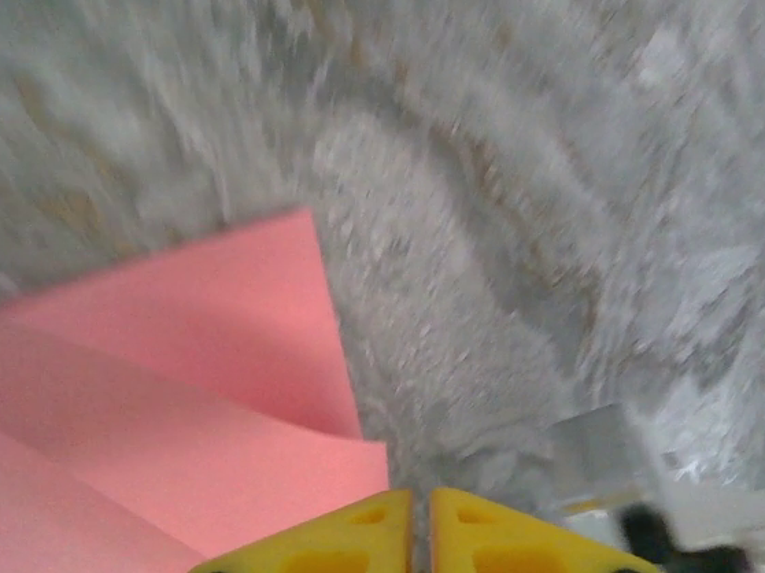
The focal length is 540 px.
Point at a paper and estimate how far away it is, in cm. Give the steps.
Pixel: (214, 472)
Opposite edges: (138, 514), (181, 384)
Span in pixels = √((181 − 138)² + (514 − 384)²) = 137 px
Actual span ≈ 3.1 cm
Depth = focal length × actual span ÷ span in pixels = 540 × 3.1 ÷ 137 = 12.2 cm
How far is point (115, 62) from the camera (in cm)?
10.4
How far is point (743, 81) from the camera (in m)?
0.328
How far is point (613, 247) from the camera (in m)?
0.253
